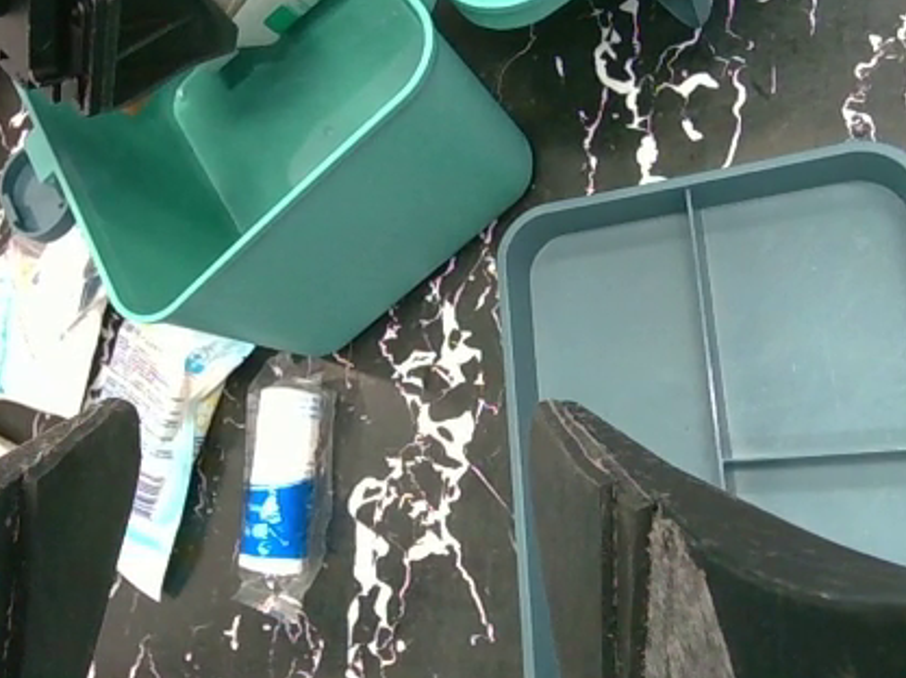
what is distance of the kit to the camera
Round it. -> 30 cm
How far to the left or right of where the gripper is pointing is the tray insert? Round it. -> Right: 16 cm
How far forward until the jaws are level with the tray insert? Round it. -> 11 cm
What's the straight-line gap from fingertip to the small tube? Round it. -> 24 cm
